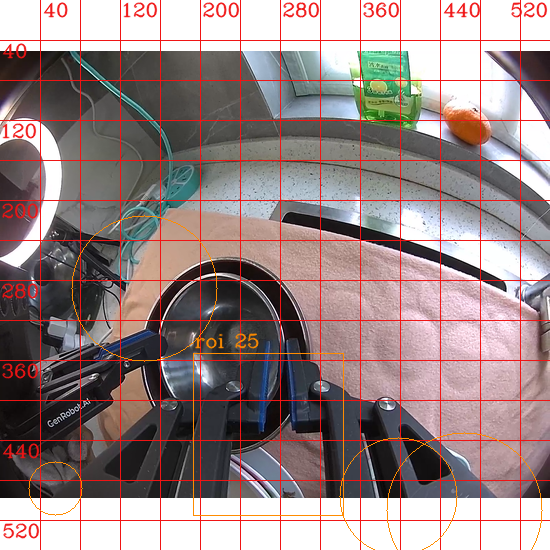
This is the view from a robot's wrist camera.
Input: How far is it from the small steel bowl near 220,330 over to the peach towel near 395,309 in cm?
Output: Around 15.5 centimeters, point to point.
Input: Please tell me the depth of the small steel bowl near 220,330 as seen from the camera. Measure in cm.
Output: About 16.9 centimeters.
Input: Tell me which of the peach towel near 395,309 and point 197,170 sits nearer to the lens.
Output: The peach towel near 395,309 is in front.
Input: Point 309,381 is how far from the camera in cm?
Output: It's 8.5 centimeters away.
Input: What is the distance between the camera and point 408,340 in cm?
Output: Approximately 15.7 centimeters.
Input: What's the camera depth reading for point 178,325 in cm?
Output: The depth is 16.5 centimeters.
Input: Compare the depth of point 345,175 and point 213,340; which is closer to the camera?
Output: The closer one is point 213,340.
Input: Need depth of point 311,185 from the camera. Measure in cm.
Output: The depth is 29.4 centimeters.
